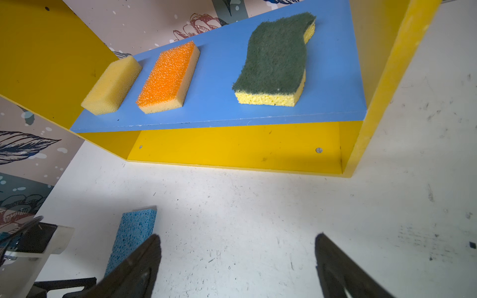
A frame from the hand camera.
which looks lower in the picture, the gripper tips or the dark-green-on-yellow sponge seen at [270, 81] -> the gripper tips
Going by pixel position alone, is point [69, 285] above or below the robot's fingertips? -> below
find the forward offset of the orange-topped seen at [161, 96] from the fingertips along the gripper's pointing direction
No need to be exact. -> 17 centimetres
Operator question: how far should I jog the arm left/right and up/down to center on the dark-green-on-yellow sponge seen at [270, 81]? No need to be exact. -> 3 centimetres to the right, 7 centimetres up
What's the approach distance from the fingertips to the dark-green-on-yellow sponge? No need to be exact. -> 11 centimetres
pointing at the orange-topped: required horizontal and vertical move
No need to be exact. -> 11 centimetres to the left, 4 centimetres up
